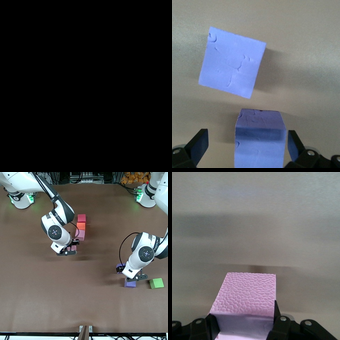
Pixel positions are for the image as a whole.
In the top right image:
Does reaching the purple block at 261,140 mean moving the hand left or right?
My answer: right.
